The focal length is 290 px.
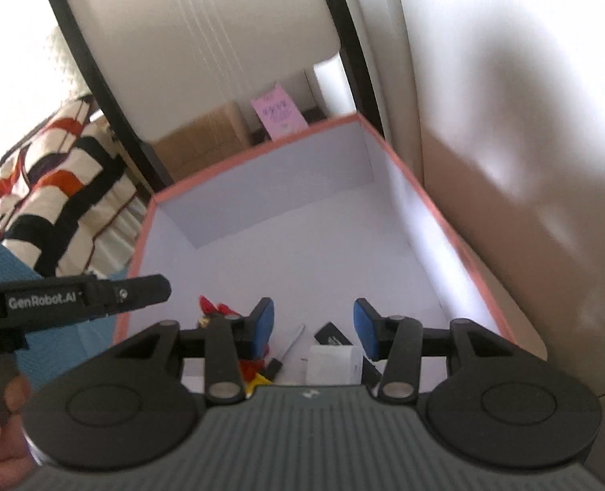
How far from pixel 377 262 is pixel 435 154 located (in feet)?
0.458

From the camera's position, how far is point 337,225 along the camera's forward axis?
370mm

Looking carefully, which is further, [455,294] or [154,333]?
[455,294]

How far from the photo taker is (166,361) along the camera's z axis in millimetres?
67

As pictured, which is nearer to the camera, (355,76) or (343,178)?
(355,76)

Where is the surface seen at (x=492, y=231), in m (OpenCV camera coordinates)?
(0.184, -0.013, 0.246)

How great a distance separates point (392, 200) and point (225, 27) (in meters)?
0.281

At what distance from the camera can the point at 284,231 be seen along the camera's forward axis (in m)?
0.396

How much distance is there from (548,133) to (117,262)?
97.4 centimetres

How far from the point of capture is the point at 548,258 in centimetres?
17.2

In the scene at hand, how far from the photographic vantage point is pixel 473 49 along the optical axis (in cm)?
15.3

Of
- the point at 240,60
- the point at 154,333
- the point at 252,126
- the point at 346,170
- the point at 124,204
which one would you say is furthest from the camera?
the point at 252,126

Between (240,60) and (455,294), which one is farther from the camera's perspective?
(240,60)

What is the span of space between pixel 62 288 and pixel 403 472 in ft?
0.718

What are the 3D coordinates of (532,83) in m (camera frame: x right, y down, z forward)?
(0.140, -0.099, 0.119)

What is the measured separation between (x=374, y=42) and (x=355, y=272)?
0.896 feet

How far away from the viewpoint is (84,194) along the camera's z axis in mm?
687

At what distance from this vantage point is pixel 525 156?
0.160 metres

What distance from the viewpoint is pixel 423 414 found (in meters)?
0.049

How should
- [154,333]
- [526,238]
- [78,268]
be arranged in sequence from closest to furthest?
[154,333] < [526,238] < [78,268]

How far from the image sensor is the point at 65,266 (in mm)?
543

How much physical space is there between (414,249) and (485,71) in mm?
195

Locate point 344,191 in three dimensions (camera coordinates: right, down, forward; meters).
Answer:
(0.057, -0.075, 0.403)
